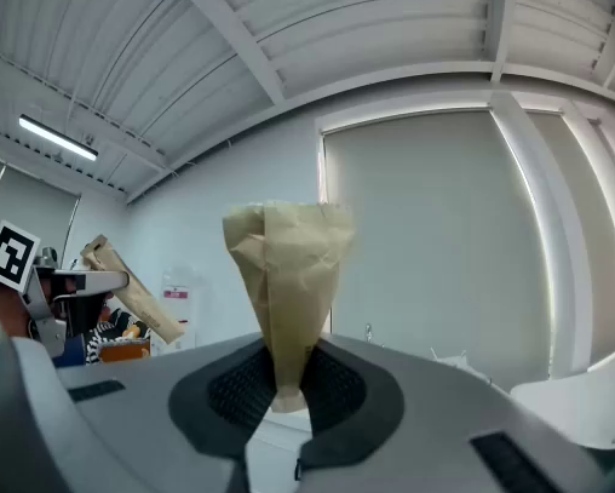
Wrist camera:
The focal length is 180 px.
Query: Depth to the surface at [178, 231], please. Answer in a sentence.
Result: The distance from the camera to the surface at [178, 231] is 189.0 cm.
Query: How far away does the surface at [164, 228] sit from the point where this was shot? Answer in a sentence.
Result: The estimated depth of the surface at [164, 228] from the camera is 206.8 cm.
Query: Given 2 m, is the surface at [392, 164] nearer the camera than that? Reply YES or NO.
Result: YES.
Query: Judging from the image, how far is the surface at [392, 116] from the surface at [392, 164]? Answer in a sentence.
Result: The segment joining the surface at [392, 116] and the surface at [392, 164] has a length of 51.5 cm.
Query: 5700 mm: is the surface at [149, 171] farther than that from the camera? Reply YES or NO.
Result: NO.
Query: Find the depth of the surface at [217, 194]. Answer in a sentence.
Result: From where the picture was taken, the surface at [217, 194] is about 174.5 cm away.
